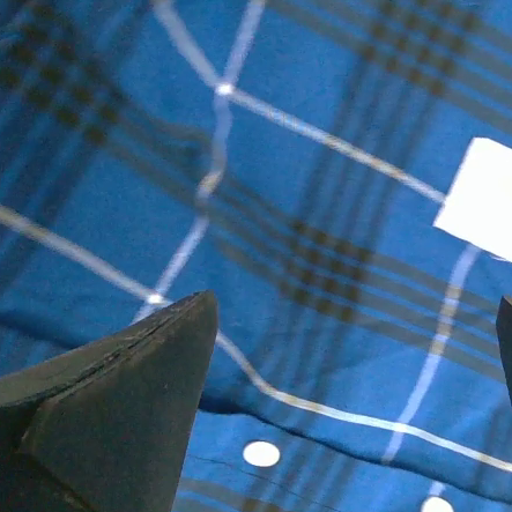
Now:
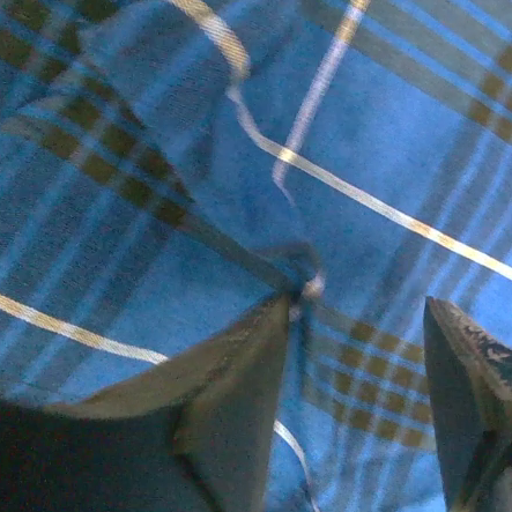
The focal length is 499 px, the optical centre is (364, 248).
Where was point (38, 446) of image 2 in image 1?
on the gripper
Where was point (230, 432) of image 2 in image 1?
on the gripper
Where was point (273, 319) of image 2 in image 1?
on the gripper
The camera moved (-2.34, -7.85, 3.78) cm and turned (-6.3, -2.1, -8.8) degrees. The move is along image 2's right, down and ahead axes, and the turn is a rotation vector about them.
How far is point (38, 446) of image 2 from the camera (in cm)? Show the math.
Match in image 1: it moves with the camera, so can't triangulate
Depth by eye ~ 4.1 cm
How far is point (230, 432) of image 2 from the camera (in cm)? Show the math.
Match in image 1: it moves with the camera, so can't triangulate
Depth by eye ~ 8.6 cm
